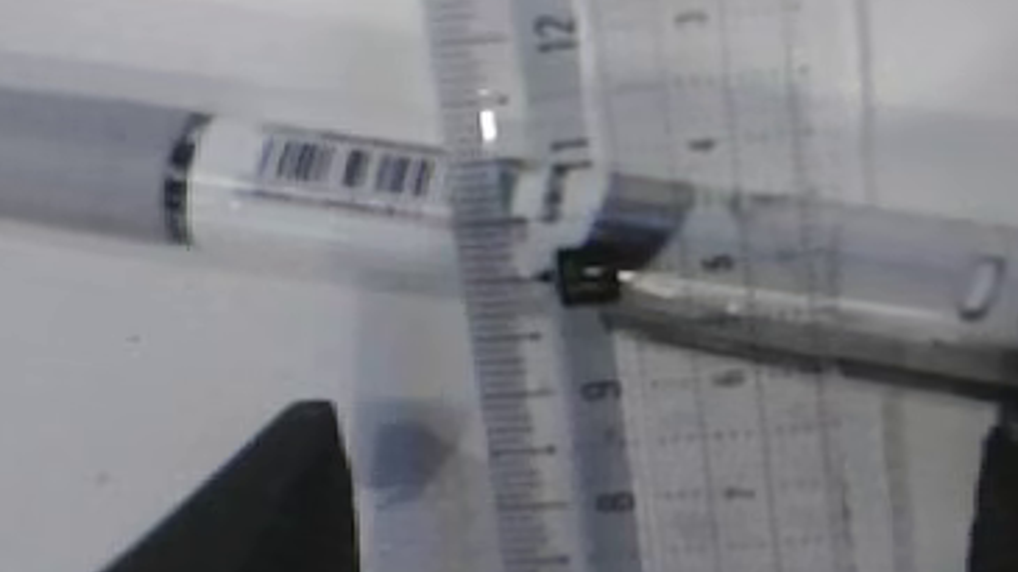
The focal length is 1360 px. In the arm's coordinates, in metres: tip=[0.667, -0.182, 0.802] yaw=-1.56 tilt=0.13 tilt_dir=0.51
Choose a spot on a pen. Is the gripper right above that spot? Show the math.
Pen: pixel (54, 160)
Spot straight below the gripper: (656, 421)
Offset right in the picture ~ -0.051 m
Offset up in the picture ~ 0.026 m
Picture right, in the arm's axes = (cos(yaw), sin(yaw)) = (cos(-1.56), sin(-1.56)) = (0.011, -1.000)
Picture up, in the arm's axes = (-sin(yaw), cos(yaw)) = (1.000, 0.011)
Move = offset right * picture right + offset up * picture up = -0.051 * (0.011, -1.000) + 0.026 * (1.000, 0.011) = (0.025, 0.051) m
Target = tip + move = (0.667, -0.182) + (0.025, 0.051) = (0.692, -0.131) m
Distance to move = sqrt(0.025**2 + 0.051**2) = 0.057 m
Lined up (within 0.02 m)? 0.057 >= 0.02, so no
